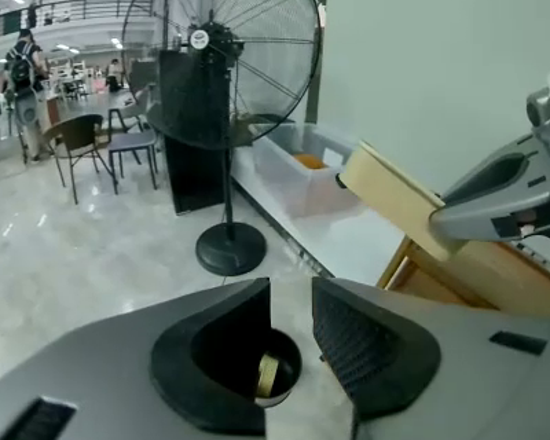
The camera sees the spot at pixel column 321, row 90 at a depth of 99.6 cm.
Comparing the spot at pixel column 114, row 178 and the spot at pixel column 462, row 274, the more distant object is the spot at pixel column 114, row 178.
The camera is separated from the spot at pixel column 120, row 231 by 124.3 cm.
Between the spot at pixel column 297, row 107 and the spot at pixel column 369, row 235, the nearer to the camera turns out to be the spot at pixel column 369, row 235.
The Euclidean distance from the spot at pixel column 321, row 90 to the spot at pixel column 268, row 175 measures 58.4 cm.
